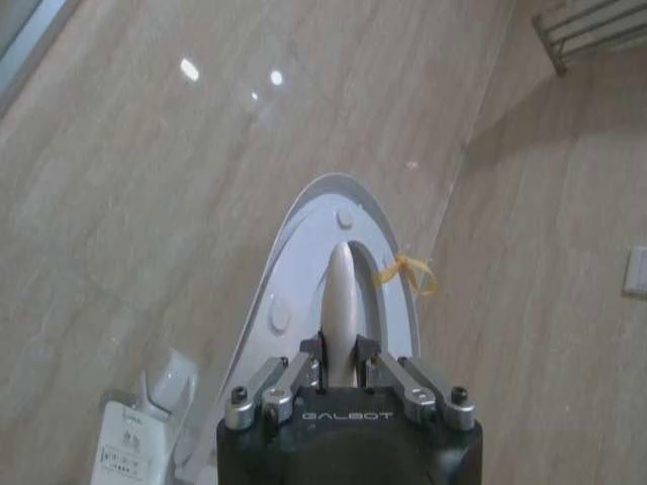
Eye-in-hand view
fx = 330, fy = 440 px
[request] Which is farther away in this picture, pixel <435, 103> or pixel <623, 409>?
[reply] Pixel <435, 103>
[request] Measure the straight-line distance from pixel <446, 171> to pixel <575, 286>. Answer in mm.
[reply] Approx. 532 millimeters
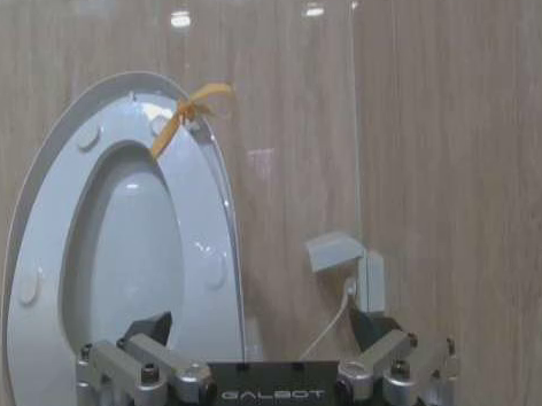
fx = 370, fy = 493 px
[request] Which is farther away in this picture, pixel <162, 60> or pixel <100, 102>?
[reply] Pixel <162, 60>
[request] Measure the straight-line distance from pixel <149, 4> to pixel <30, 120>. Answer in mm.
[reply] Approx. 380 millimeters
